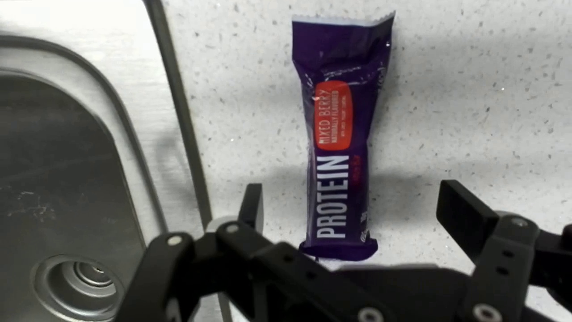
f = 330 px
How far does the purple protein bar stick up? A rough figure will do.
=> The purple protein bar stands 3 centimetres high.
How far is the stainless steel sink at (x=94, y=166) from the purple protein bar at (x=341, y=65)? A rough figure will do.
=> The distance separating the stainless steel sink at (x=94, y=166) and the purple protein bar at (x=341, y=65) is roughly 30 centimetres.
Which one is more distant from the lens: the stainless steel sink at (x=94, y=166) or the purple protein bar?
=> Of the pair the stainless steel sink at (x=94, y=166) and the purple protein bar, the one farther out is the stainless steel sink.
